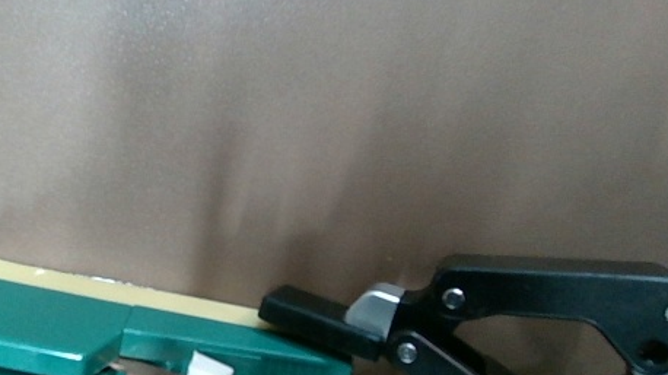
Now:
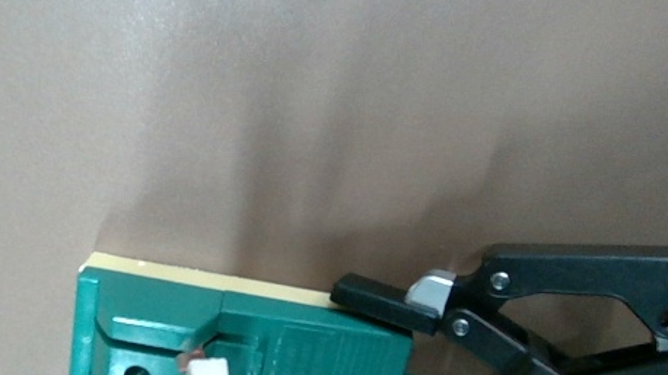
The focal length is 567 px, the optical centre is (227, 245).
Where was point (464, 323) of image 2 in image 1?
[411, 348]
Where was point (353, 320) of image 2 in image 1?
[284, 342]
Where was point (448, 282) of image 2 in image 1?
[395, 299]
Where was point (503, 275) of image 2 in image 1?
[458, 291]
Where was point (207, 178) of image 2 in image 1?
[118, 172]
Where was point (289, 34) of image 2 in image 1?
[213, 3]
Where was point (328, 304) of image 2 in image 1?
[256, 323]
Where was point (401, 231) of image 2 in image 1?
[344, 238]
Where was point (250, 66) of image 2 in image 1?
[167, 40]
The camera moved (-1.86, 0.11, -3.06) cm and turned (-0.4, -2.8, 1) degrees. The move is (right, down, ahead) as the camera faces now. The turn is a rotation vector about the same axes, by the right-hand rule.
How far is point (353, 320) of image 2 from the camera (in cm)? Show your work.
Match in image 1: (284, 342)
Lens distortion: small
Corrected for the turn = (284, 342) rotated by (0.4, 2.8, -1) degrees = (314, 337)
Disparity in x = 314 − 353 = -39 px
Pixels from centre = 314 − 227 = 87 px
Depth = (focal length × move right − pixels from centre × move ahead) / disparity = (567 × (-1.86) − 87 × (-3.06)) / (-39) = (-1054.62 − (-266.22)) / (-39) = -788.4 / (-39) = 20.2 cm
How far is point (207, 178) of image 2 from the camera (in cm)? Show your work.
Match in image 1: (118, 172)
Lens distortion: small
Corrected for the turn = (118, 172) rotated by (0.4, 2.8, -1) degrees = (145, 170)
Disparity in x = 145 − 207 = -62 px
Pixels from centre = 145 − 227 = -82 px
Depth = (focal length × move right − pixels from centre × move ahead) / disparity = (567 × (-1.86) − (-82) × (-3.06)) / (-62) = (-1054.62 − 250.92) / (-62) = -1305.54 / (-62) = 21.1 cm
